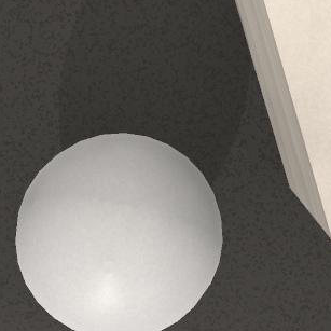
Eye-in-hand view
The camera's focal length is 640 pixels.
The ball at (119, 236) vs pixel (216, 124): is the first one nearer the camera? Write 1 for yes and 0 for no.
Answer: 1
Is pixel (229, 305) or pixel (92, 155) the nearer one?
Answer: Pixel (92, 155) is closer.
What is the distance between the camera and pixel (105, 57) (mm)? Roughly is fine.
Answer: Maybe 201mm.
